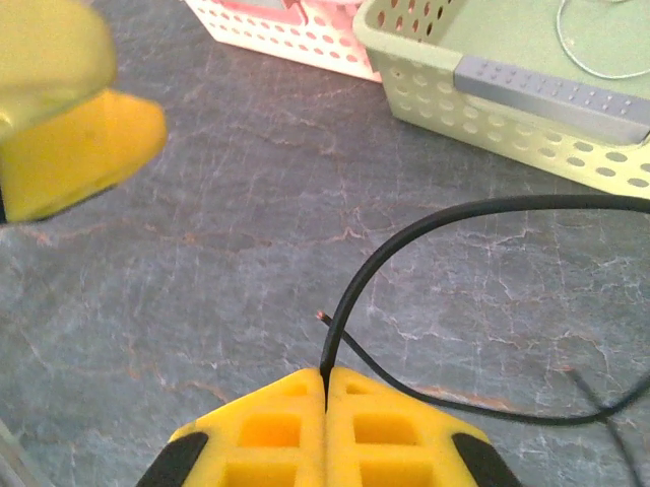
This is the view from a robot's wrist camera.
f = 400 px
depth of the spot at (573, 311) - 20.4 cm
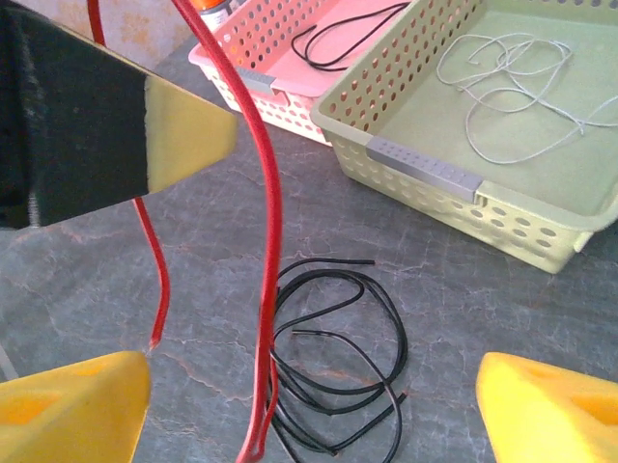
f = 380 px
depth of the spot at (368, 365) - 26.3 cm
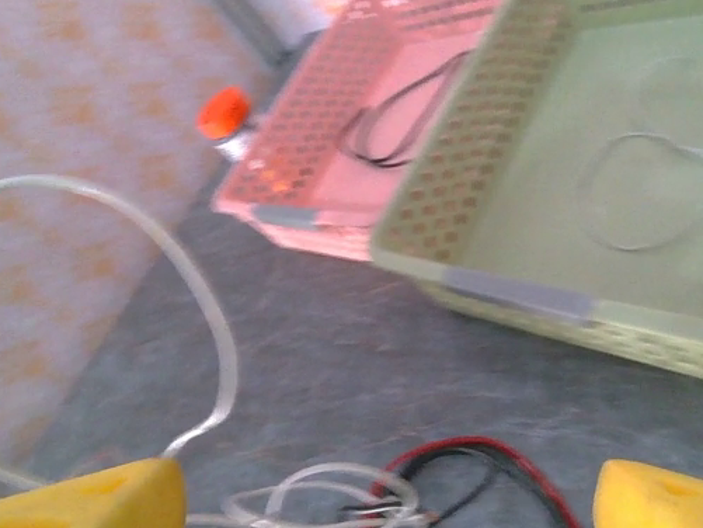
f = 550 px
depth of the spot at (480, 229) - 39.1 cm
